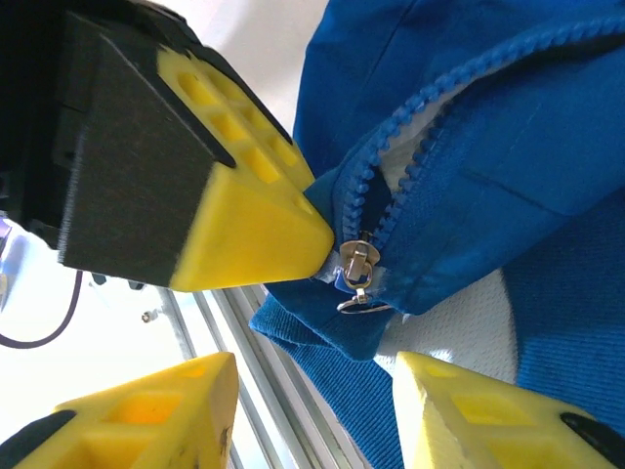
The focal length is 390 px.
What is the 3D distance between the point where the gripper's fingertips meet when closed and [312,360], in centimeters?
11.9

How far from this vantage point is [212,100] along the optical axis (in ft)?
0.320

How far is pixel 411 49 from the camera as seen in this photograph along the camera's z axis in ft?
0.592

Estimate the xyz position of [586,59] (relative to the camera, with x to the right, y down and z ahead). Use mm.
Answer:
(61, -39, 83)

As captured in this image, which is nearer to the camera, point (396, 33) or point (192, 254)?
point (192, 254)

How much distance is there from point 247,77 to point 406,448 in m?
0.291

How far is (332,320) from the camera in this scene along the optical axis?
5.24 inches

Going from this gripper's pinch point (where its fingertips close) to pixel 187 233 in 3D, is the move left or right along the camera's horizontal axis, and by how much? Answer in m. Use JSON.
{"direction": "left", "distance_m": 0.029}

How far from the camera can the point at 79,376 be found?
1.309 ft

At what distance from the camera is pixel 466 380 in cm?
7.5

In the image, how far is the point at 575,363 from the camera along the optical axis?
0.435 feet

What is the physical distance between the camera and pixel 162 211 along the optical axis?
0.287 ft

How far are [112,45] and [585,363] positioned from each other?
0.167 metres

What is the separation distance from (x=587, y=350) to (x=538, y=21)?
0.125 meters

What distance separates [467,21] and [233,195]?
0.150 m

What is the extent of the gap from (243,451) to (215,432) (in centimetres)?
18.4

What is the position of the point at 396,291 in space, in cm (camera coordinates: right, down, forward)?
(2.4, 1.6, 10.6)

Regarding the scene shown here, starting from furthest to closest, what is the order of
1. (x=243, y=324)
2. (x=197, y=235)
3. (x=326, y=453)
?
(x=243, y=324) → (x=326, y=453) → (x=197, y=235)

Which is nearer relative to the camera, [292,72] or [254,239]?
[254,239]

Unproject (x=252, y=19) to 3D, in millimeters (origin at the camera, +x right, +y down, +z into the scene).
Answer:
(-49, -180, 319)

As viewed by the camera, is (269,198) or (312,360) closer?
(269,198)

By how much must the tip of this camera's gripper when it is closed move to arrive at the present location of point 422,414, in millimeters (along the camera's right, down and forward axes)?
(20, 0, -23)

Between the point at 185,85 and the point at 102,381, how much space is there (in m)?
0.366

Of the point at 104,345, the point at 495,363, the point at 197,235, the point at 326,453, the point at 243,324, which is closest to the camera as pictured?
the point at 197,235

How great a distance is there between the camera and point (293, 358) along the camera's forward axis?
8.57 inches

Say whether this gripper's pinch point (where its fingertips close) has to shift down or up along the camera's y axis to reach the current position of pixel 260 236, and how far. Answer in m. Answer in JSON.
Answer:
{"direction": "up", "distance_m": 0.033}

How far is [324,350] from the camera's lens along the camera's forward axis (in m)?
0.204
